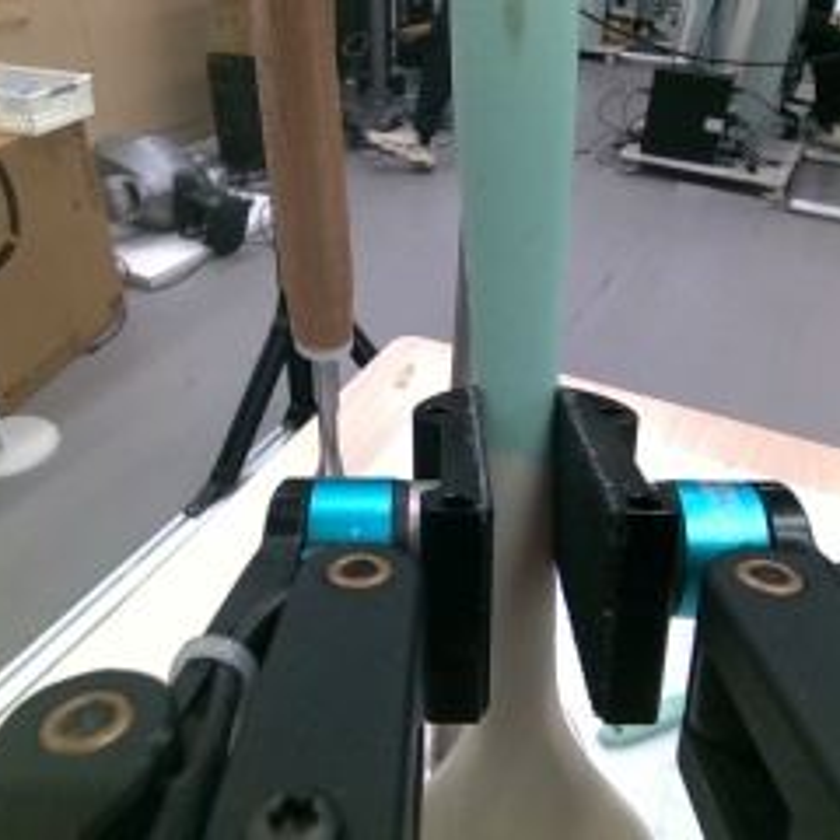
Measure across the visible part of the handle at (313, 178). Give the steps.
Physical size ~ 1.8 cm
Edges: (270, 182), (343, 176)
Size in the image = sqrt((343 - 270)**2 + (182 - 176)**2) = 73 px
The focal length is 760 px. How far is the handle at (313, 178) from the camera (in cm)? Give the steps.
Distance from the camera = focal length * physical size / size in the image = 760 * 1.8 / 73 = 18.7 cm
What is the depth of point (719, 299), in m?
2.244
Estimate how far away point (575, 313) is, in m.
2.142
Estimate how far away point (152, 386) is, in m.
1.784
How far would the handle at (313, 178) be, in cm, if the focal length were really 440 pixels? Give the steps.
Distance from the camera = focal length * physical size / size in the image = 440 * 1.8 / 73 = 10.8 cm
